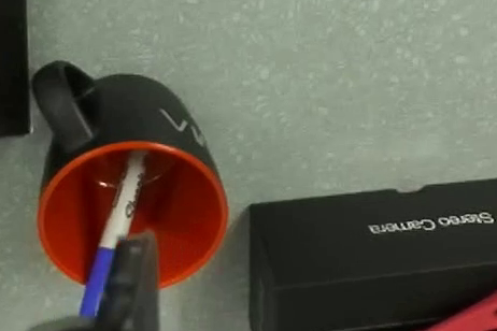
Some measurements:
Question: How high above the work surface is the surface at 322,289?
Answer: ~80 mm

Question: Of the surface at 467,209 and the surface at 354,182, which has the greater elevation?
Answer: The surface at 467,209

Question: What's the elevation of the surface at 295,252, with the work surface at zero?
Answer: ~52 mm

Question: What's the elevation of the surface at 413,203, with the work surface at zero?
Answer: ~18 mm

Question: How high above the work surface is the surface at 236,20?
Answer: ~0 mm

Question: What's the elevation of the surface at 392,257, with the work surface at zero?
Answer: ~65 mm

